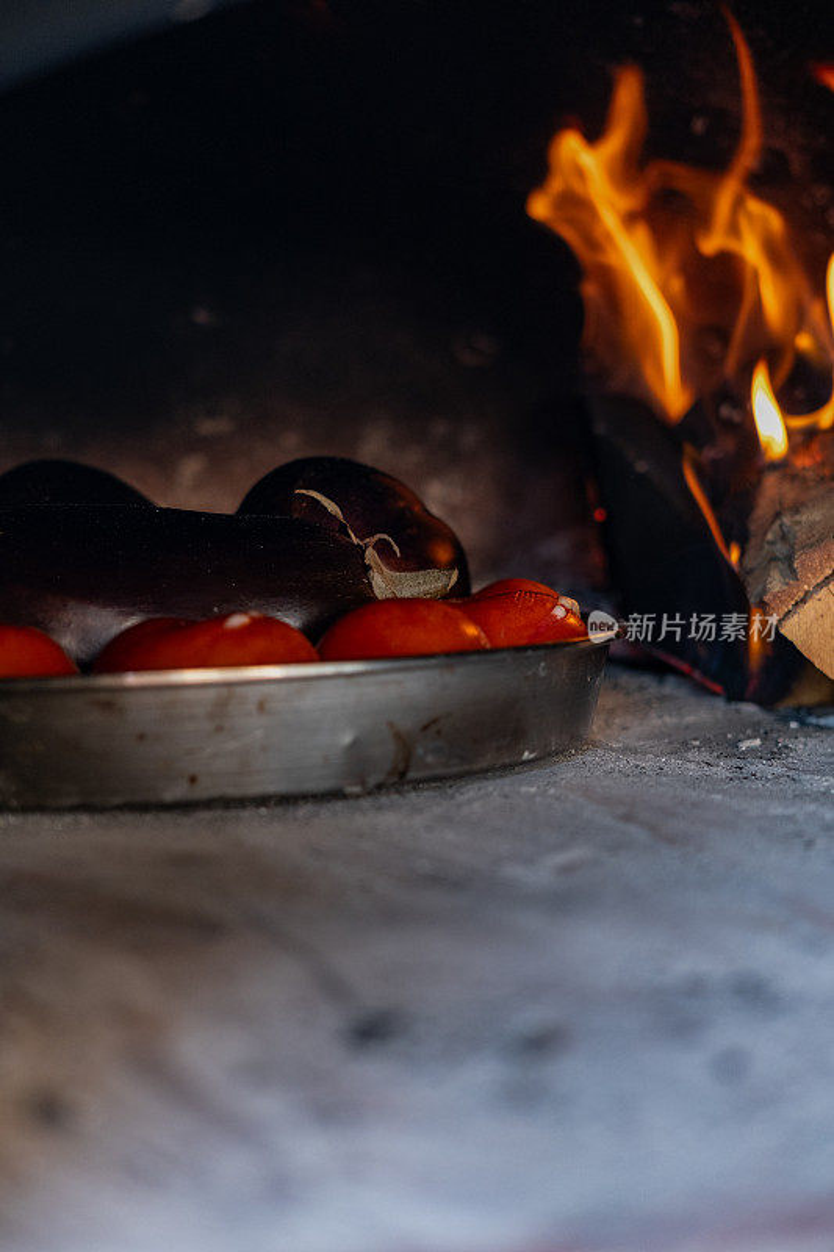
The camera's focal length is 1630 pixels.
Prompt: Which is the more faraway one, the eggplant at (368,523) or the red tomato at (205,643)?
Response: eggplant

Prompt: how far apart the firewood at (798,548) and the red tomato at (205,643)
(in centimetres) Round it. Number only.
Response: 27

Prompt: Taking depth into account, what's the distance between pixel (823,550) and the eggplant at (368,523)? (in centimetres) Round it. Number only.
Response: 19

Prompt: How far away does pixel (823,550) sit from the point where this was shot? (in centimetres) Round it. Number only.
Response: 64

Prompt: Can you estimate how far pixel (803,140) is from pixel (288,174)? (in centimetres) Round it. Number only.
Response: 26

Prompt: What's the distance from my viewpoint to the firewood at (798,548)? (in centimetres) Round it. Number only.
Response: 66

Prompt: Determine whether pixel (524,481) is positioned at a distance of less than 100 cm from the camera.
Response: yep

